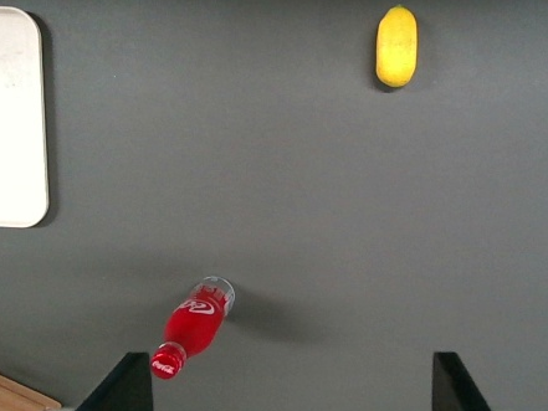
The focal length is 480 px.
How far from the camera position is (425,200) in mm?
586

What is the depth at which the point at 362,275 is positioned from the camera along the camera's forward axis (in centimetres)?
61.1

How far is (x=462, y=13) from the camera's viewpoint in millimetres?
545

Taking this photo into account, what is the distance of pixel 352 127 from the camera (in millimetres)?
581

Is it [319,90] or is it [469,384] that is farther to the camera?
[319,90]

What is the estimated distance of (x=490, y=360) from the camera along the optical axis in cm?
61.1

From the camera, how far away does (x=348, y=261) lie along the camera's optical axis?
0.61 meters

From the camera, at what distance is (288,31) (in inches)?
22.48

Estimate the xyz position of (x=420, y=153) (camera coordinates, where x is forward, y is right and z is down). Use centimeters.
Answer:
(57.7, 18.1, -6.5)

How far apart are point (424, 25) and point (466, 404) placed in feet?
1.75

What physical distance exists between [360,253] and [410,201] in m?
0.09

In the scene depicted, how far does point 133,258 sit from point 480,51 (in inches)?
19.92

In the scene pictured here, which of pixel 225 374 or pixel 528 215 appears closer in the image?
pixel 528 215

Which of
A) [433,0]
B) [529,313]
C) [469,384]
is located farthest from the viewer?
[529,313]

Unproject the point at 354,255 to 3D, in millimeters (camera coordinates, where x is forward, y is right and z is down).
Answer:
(607, 104, 63)

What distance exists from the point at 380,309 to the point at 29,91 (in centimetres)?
52.1

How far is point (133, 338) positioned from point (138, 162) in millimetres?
237

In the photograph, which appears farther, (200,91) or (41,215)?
(41,215)

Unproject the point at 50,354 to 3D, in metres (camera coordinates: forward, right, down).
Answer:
(0.676, -0.301, 0.202)

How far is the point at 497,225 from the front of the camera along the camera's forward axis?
582mm

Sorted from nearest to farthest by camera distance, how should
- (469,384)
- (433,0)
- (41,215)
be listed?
(469,384)
(433,0)
(41,215)

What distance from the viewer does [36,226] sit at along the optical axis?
64.6 centimetres

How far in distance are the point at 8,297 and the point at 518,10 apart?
0.74 m
